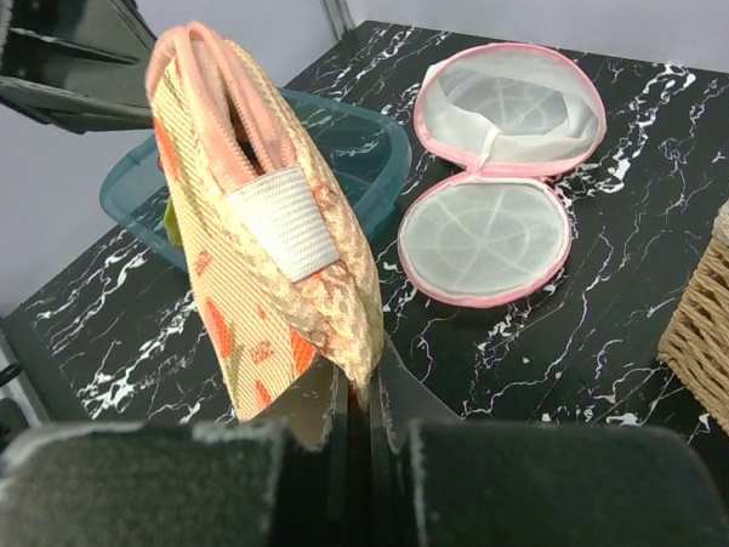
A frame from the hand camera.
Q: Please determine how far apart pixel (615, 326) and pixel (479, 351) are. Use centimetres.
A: 10.8 centimetres.
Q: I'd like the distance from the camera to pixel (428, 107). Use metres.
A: 0.529 metres.
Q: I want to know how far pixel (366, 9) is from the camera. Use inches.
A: 32.0 inches.
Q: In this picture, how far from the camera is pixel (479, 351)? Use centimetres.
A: 39.8 centimetres.
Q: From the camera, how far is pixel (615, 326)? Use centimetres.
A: 37.7 centimetres.
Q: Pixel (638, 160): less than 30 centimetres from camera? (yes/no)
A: No.
